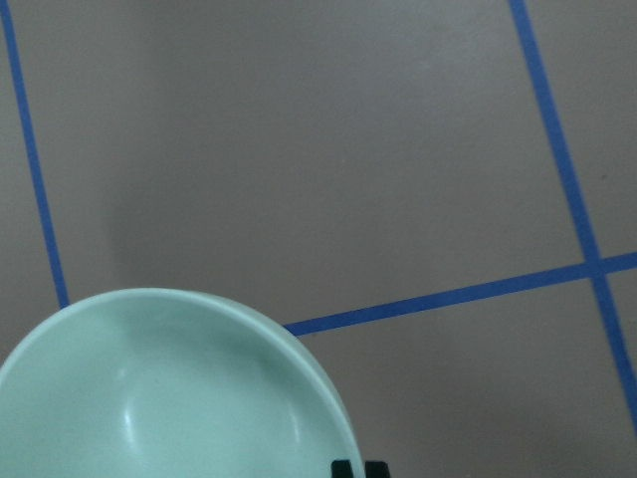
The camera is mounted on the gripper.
farther item, the point at x=179, y=407 vs the point at x=559, y=277:
The point at x=559, y=277.
the point at x=69, y=40 observed depth:
37.7 cm.
the point at x=530, y=172 depth from viewpoint:
30.6 cm.
range the point at x=305, y=40 to the point at x=362, y=300:
19.5 cm.
camera depth of the point at x=305, y=40:
33.8 cm.
